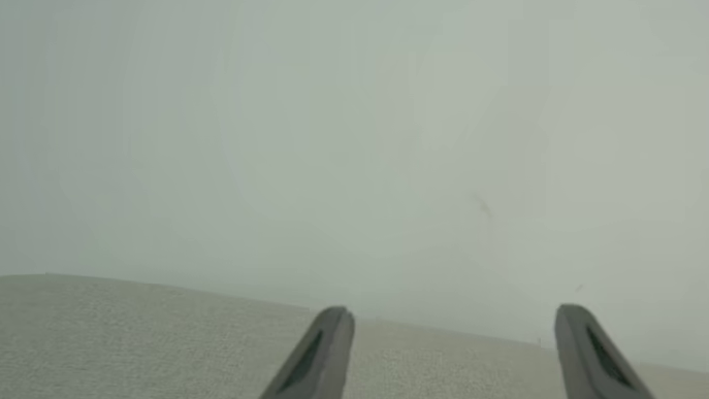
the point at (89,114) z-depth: 24 in.
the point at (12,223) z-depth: 26 in.
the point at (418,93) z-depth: 22 in.
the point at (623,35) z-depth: 21 in.
